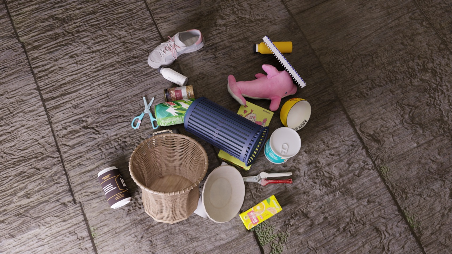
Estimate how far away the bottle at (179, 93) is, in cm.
118.1
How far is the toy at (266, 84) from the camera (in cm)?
113.7
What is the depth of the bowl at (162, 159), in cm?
111.7
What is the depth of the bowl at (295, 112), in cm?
115.2
